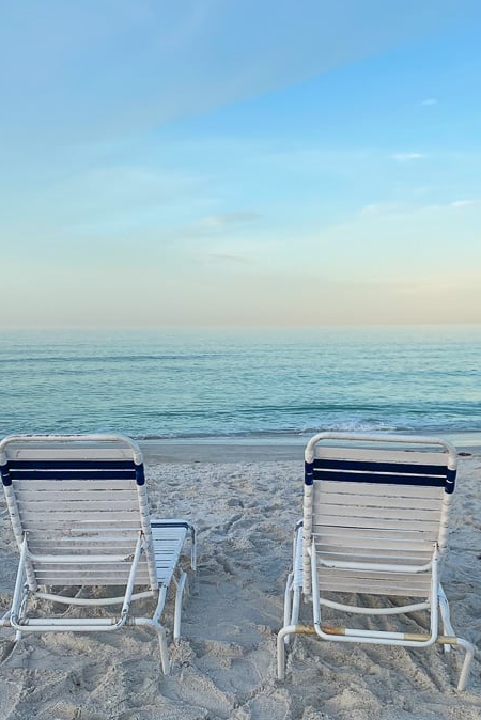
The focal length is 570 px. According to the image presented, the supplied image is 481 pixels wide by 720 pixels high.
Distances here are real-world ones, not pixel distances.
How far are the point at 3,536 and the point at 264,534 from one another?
8.44ft

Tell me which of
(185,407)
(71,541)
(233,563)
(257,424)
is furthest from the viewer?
(185,407)

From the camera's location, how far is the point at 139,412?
20.1 m

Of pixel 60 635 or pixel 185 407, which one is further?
pixel 185 407

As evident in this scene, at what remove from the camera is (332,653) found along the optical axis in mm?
3353

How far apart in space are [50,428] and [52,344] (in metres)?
33.3

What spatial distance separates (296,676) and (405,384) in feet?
85.8

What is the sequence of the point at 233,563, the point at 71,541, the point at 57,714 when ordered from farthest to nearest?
the point at 233,563, the point at 71,541, the point at 57,714

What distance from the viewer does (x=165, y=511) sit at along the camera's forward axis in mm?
6734

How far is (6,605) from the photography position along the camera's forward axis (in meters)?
4.06

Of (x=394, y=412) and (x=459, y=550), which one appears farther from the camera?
(x=394, y=412)

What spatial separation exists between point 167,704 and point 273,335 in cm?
6653

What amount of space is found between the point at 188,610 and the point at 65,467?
1586mm

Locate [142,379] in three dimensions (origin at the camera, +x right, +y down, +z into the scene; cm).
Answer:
(-506, 110, 2913)

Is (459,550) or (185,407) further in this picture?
(185,407)

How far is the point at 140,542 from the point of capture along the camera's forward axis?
332 centimetres

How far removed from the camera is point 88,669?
3201 mm

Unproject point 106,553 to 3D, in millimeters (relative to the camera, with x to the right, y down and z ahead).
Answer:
(-818, 1189, 3393)

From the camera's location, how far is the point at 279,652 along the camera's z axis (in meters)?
3.01

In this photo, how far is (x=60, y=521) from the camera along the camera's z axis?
3.31m

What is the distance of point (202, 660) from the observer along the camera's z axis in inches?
130

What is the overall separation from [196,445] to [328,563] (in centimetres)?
1005

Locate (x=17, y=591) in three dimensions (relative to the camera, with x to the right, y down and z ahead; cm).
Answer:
(-129, 135, 321)
